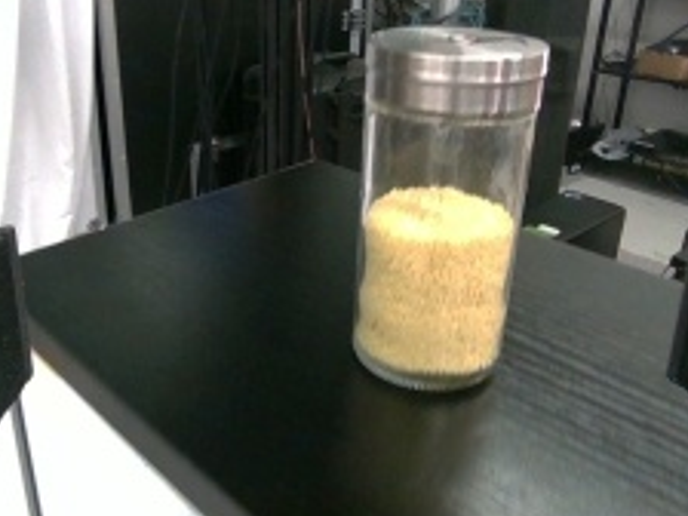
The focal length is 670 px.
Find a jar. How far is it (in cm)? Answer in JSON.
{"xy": [440, 244], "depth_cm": 18.1}
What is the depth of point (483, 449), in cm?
17.9
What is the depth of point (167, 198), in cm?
210.0
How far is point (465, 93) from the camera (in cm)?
16.4
